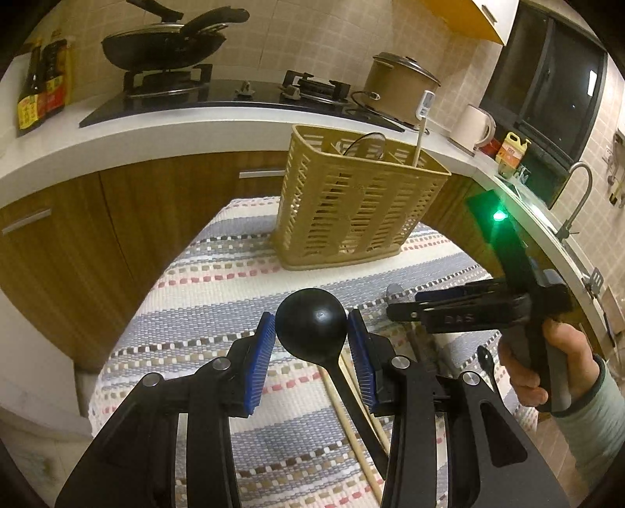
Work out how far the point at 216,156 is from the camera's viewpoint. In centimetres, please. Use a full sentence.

From the viewpoint of this photo, the point at 216,156 is 30.7 centimetres away.

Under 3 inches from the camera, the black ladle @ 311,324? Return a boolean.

False

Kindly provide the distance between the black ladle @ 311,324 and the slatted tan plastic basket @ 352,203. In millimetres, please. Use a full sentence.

From the black ladle @ 311,324 to the slatted tan plastic basket @ 352,203 it is 141 millimetres.

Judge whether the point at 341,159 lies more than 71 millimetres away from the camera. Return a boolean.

True

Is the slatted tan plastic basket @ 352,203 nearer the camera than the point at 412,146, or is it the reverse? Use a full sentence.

In the comparison between the slatted tan plastic basket @ 352,203 and the point at 412,146, the closer to the camera is the slatted tan plastic basket @ 352,203.

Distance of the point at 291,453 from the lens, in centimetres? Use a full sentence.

From the lens, the point at 291,453 is about 14.7 centimetres away.

